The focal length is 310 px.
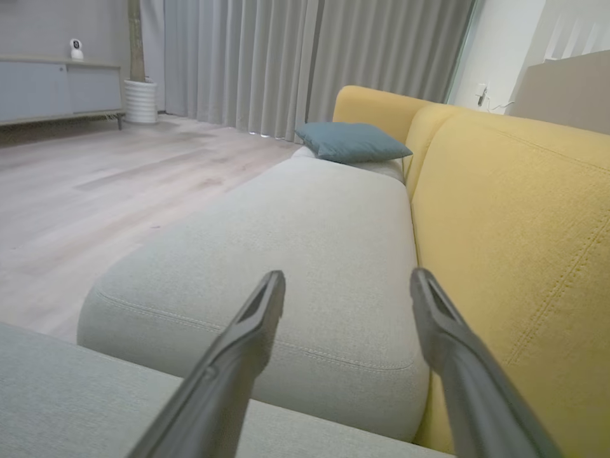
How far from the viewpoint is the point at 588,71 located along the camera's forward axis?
78.2cm

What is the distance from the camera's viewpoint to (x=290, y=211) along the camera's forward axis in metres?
0.783

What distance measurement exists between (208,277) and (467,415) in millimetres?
496

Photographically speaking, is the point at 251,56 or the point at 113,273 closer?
the point at 113,273

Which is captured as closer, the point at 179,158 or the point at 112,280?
the point at 112,280

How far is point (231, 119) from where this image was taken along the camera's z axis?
12.204 ft

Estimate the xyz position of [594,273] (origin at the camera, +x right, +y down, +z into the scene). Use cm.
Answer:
(26.0, 3.9, 24.6)

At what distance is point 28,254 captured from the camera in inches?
43.72

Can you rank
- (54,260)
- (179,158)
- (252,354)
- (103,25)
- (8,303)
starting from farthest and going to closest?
(103,25), (179,158), (54,260), (8,303), (252,354)

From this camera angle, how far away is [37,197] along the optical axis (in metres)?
1.494

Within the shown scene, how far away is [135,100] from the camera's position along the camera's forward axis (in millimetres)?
3031

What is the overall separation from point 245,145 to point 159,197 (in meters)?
1.528

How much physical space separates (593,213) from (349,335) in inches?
12.76

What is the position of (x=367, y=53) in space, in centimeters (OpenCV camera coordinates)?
(61.5, -170.8, 312.8)

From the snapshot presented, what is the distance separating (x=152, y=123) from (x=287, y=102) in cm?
132.7

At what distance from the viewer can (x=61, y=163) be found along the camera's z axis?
1.922 meters

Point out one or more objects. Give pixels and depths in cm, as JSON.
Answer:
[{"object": "blue pillow", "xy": [352, 141], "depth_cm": 147.3}, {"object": "grey seat", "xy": [291, 254], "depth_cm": 58.8}, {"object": "yellow backrest", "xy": [572, 254], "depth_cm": 26.2}]

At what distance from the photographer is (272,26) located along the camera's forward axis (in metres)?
3.260
